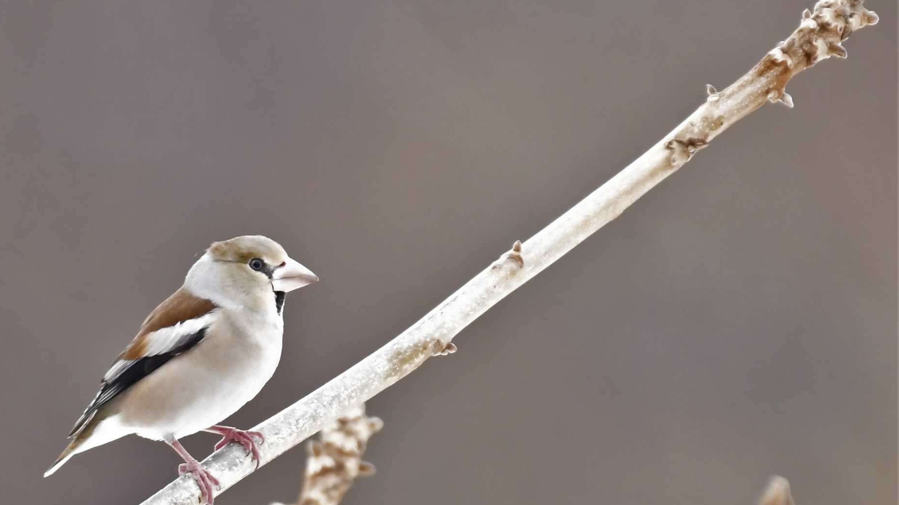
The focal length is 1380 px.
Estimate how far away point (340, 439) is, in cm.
46.4
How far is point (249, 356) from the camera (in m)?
0.621
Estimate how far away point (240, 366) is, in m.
0.618
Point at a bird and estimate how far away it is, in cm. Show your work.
Position in the image: (197, 357)
Edge pixels: (49, 474), (283, 249)
Size in the image = √((283 - 49)² + (474 - 249)²) = 325 px
True size ≈ 15.0 cm
Depth = focal length · true size / size in the image = 1380 · 15.0 / 325 = 63.7 cm
